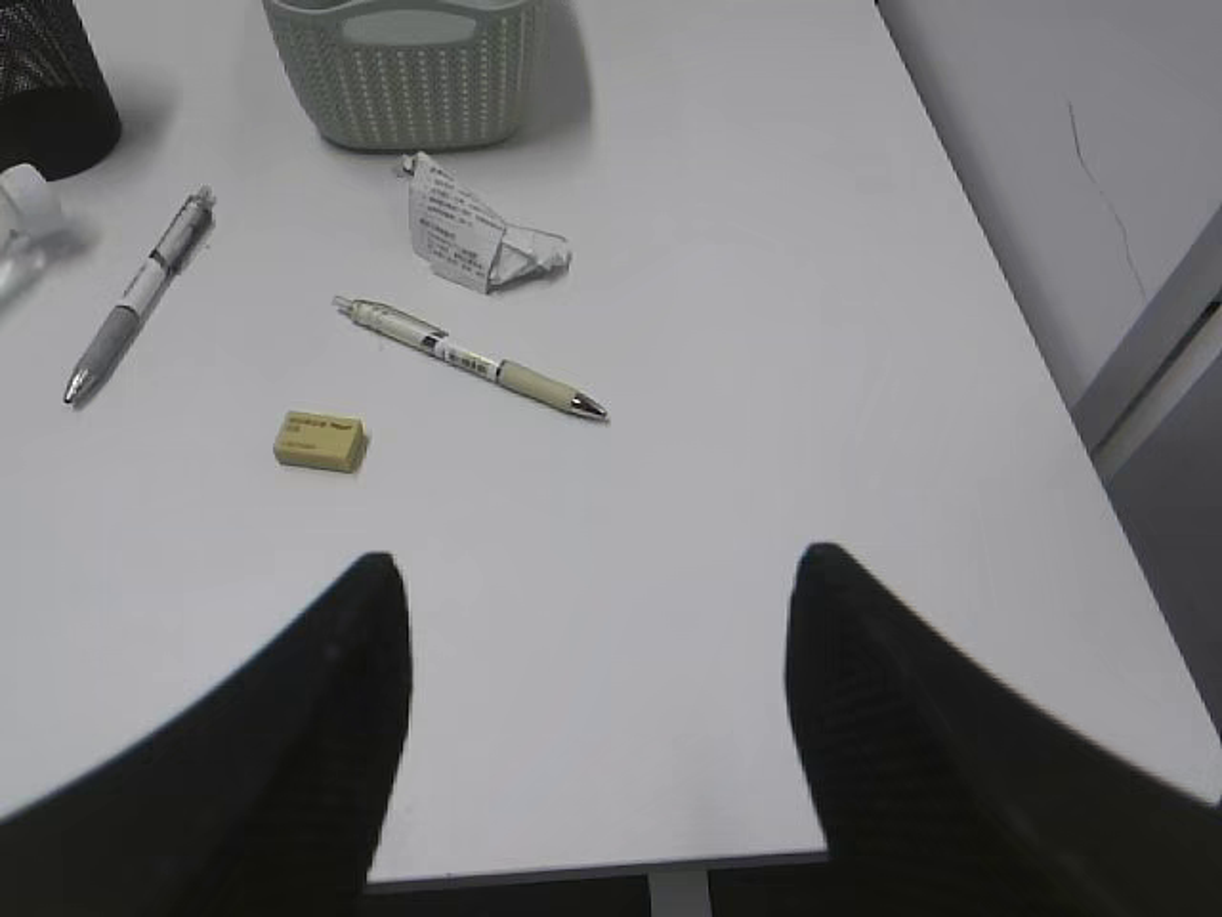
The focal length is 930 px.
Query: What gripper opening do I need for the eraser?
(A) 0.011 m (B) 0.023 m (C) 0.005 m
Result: B
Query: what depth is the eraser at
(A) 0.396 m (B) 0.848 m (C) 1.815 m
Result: A
